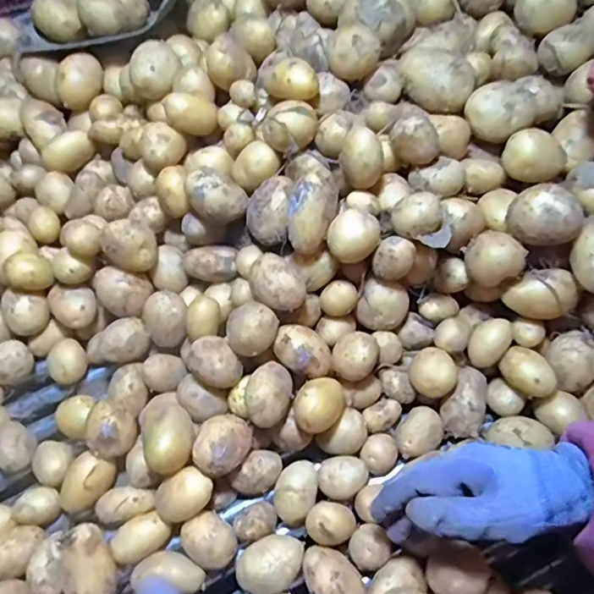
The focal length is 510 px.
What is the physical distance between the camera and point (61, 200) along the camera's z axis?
1.771 ft

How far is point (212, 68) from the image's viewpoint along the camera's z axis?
1.650ft

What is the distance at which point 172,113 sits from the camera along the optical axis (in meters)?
0.488

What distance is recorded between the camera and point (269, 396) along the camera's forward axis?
410 millimetres

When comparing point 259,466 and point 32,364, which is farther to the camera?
point 32,364

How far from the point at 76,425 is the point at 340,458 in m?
0.238

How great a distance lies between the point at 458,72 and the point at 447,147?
2.66 inches

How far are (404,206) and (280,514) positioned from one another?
0.905ft

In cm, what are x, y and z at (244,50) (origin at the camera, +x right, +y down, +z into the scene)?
(-5.5, -25.5, 52.2)

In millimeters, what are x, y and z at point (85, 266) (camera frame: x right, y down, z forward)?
(-200, -28, 478)

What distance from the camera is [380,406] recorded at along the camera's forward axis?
1.478 feet

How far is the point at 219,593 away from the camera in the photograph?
417 mm

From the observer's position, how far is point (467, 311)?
1.538 ft

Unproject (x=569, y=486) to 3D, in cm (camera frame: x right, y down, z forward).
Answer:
(16.9, 11.8, 31.4)

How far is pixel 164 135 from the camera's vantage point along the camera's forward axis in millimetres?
489

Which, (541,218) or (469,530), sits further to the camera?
(541,218)

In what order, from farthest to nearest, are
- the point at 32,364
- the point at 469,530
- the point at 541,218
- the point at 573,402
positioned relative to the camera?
the point at 32,364
the point at 573,402
the point at 541,218
the point at 469,530

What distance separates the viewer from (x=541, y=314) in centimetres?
43.3

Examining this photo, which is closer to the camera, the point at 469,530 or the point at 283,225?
the point at 469,530

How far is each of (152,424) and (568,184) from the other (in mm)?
407

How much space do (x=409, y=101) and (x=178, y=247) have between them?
26.1 centimetres

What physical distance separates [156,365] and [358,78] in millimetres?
326

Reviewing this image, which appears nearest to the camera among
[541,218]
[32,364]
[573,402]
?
[541,218]
